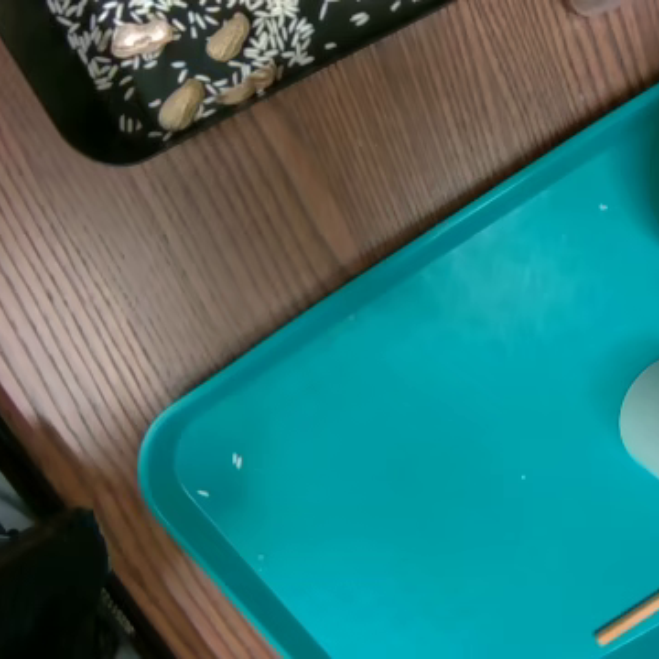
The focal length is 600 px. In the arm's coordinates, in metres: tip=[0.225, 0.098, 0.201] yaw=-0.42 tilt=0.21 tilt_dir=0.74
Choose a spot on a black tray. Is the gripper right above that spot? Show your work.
Black tray: at (90, 110)
Spot straight below the gripper: (353, 289)
Error right in the picture ≈ -0.114 m
Error up in the picture ≈ 0.082 m
Picture right, in the arm's axes = (cos(yaw), sin(yaw)) = (cos(-0.42), sin(-0.42)) = (0.913, -0.408)
Picture up, in the arm's axes = (-sin(yaw), cos(yaw)) = (0.408, 0.913)
Move = error right * picture right + error up * picture up = -0.114 * (0.913, -0.408) + 0.082 * (0.408, 0.913) = (-0.071, 0.121) m
Target = tip + move = (0.225, 0.098) + (-0.071, 0.121) = (0.154, 0.219) m
Distance to move = sqrt((-0.071)^2 + 0.121^2) = 0.140 m
Lined up (within 0.02 m)? 0.140 >= 0.02, so no
